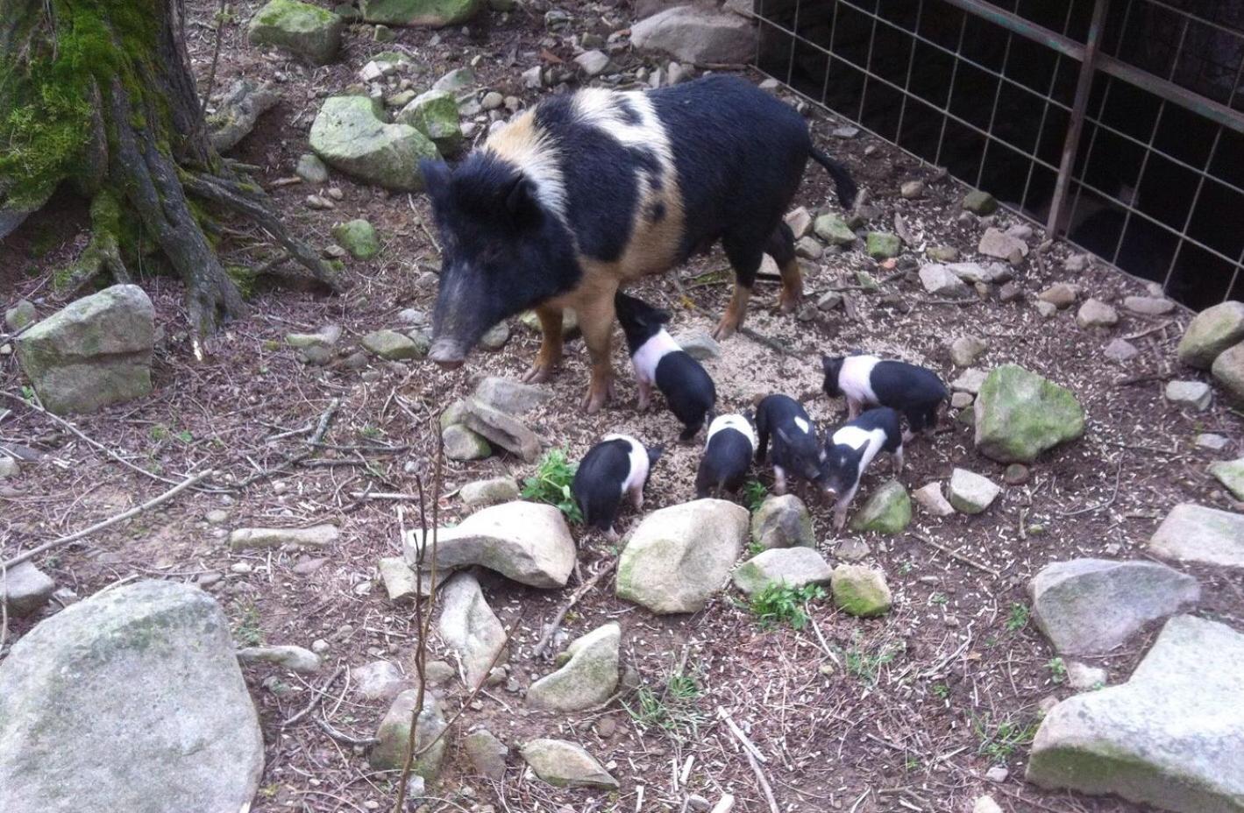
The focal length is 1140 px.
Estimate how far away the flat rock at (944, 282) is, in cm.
568.4
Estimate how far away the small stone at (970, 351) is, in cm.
525.0
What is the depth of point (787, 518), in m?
4.164
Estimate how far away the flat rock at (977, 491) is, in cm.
434.8
